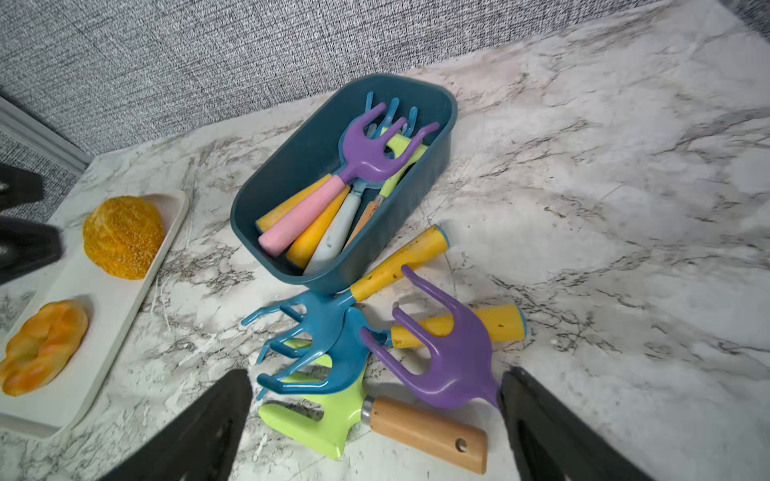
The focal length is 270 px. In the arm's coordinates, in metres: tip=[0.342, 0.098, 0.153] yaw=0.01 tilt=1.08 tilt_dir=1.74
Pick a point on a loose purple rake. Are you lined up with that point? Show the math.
Loose purple rake: at (454, 358)
Spot straight below the gripper: (425, 408)
Gap right in the image ≈ 0.025 m
Gap up in the image ≈ 0.029 m
Image right, in the arm's axes = (cos(yaw), sin(yaw)) = (cos(0.01), sin(0.01)) = (1.000, 0.010)
Image up, in the arm's axes = (-sin(yaw), cos(yaw)) = (-0.010, 1.000)
Move = gap right × image right + gap up × image up = 0.025 × (1.000, 0.010) + 0.029 × (-0.010, 1.000) = (0.025, 0.029) m
Goal = tip + move = (0.342, 0.098) + (0.025, 0.029) = (0.367, 0.127) m
Length of the move = √(0.025² + 0.029²) = 0.038 m
Lined up (within 0.02 m)? 0.038 ≥ 0.02, so no
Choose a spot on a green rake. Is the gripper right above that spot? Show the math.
Green rake: at (333, 421)
Spot straight below the gripper: (425, 408)
Gap right in the image ≈ -0.073 m
Gap up in the image ≈ -0.007 m
Image right, in the arm's axes = (cos(yaw), sin(yaw)) = (cos(0.01), sin(0.01)) = (1.000, 0.010)
Image up, in the arm's axes = (-sin(yaw), cos(yaw)) = (-0.010, 1.000)
Move = gap right × image right + gap up × image up = -0.073 × (1.000, 0.010) + (-0.007) × (-0.010, 1.000) = (-0.073, -0.008) m
Goal = tip + move = (0.342, 0.098) + (-0.073, -0.008) = (0.269, 0.090) m
Length of the move = √((-0.073)² + (-0.008)²) = 0.073 m
Lined up (within 0.02 m)? 0.073 ≥ 0.02, so no
